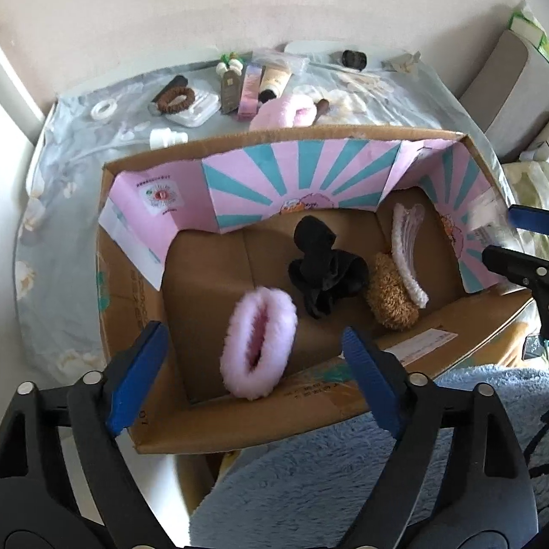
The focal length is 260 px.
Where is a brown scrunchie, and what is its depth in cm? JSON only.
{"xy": [165, 106], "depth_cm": 25.5}
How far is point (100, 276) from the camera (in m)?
0.127
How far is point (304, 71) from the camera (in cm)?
28.8
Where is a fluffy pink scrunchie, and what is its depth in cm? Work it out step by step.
Location: (262, 329)
Endpoints: (245, 397), (272, 288)
Size in the image = sqrt((272 - 245)^2 + (397 - 288)^2) = 112 px
True size: about 7.6 cm
Depth = focal length * true size / size in the image = 260 * 7.6 / 112 = 17.6 cm
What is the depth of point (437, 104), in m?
0.287
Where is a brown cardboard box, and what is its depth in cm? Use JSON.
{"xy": [189, 413], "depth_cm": 15.9}
